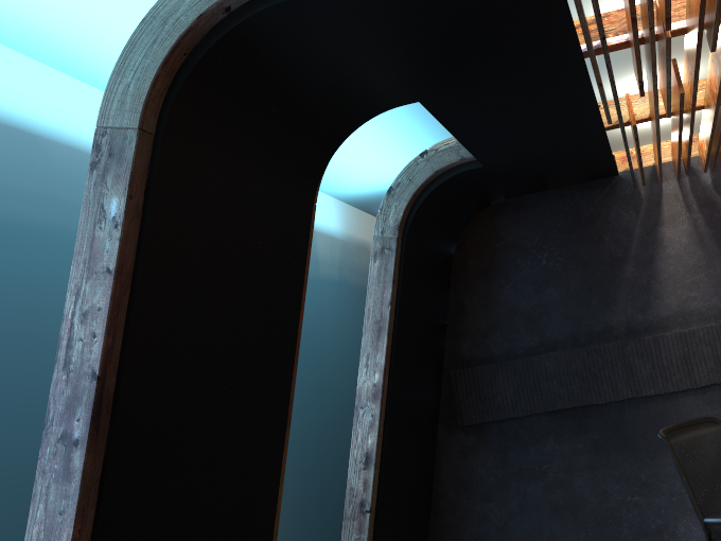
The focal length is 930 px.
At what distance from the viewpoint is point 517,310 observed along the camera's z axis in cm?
780

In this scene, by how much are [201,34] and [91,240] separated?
2.73ft

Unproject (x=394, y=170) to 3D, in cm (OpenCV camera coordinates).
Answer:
(31, -90, 838)

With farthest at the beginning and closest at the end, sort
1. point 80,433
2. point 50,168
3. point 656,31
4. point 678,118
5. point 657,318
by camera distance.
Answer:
point 657,318 > point 678,118 > point 50,168 > point 656,31 > point 80,433

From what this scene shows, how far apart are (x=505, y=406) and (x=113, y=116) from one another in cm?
512

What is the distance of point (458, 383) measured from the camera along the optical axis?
7.88 meters

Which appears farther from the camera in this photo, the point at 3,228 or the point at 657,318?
the point at 657,318

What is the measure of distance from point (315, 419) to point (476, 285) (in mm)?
1701

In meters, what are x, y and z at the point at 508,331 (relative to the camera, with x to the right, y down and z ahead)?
(1.23, 0.50, 7.81)

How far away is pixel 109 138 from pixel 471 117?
2.38 metres

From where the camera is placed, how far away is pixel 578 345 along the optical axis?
7.62 metres

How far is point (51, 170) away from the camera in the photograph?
485 cm

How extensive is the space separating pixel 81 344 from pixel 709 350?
542 cm

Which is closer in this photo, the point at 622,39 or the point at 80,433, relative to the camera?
the point at 80,433

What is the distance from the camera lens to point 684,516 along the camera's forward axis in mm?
7277

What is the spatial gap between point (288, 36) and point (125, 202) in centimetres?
91

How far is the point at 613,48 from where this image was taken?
450 centimetres

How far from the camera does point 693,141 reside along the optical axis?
7439mm

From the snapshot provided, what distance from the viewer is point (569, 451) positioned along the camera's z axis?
7584 millimetres

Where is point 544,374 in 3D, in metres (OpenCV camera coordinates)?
(1.50, 0.84, 7.67)

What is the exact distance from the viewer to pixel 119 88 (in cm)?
337

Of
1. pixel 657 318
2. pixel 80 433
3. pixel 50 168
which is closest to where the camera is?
pixel 80 433
